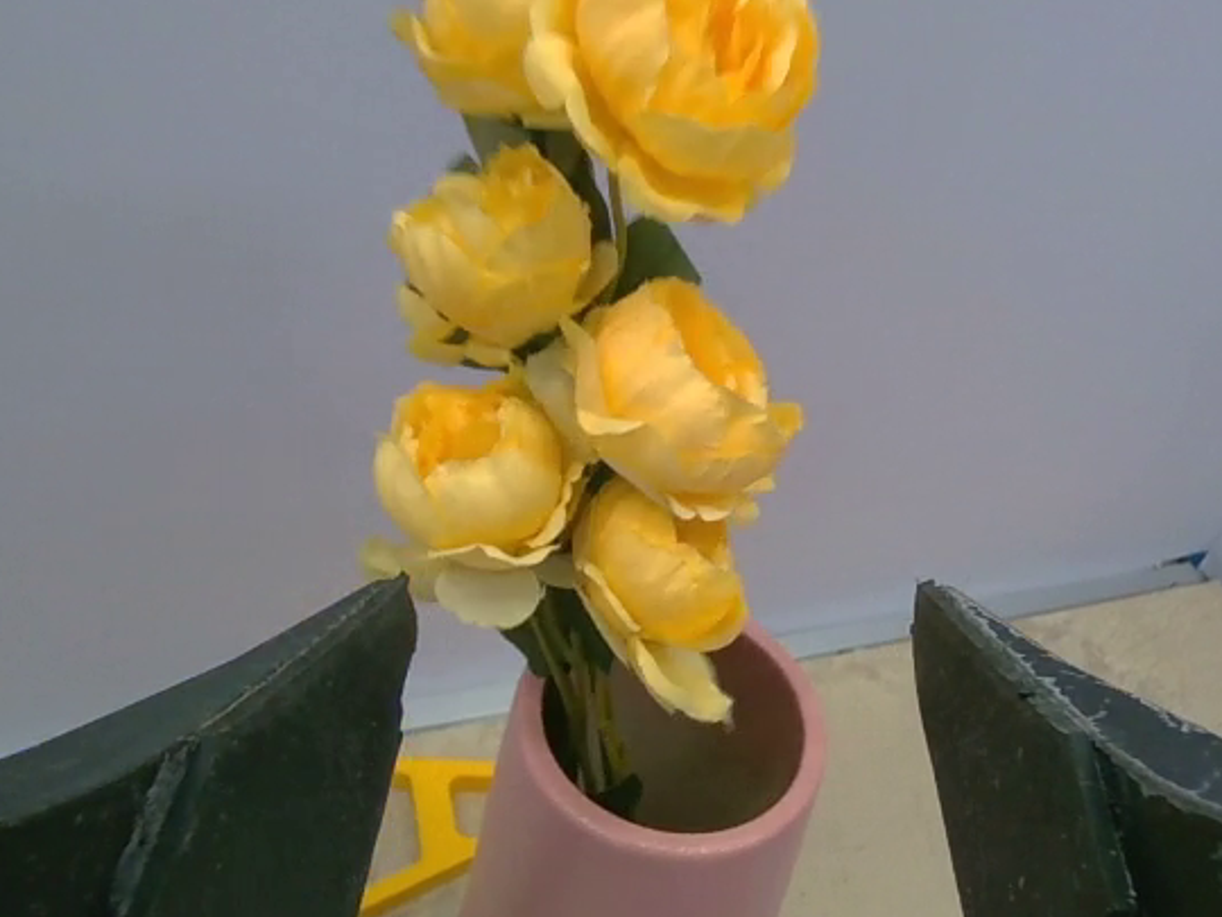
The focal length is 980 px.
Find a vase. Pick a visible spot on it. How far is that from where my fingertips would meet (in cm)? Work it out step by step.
Where the fingertips would meet: at (661, 607), depth ≈ 14.8 cm
Vase: at (609, 902), depth ≈ 24.7 cm
Ahead = object depth - fingertip depth = 24.7 - 14.8 = 9.9 cm
Right of the fingertips ≈ -1.9 cm
Down from the fingertips ≈ 9.2 cm
Straight-line distance = √(ahead² + right² + down²) = √(9.9² + (-1.9)² + 9.2²) = 13.6 cm
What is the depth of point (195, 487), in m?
0.450
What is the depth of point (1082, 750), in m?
0.085
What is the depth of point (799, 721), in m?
0.276
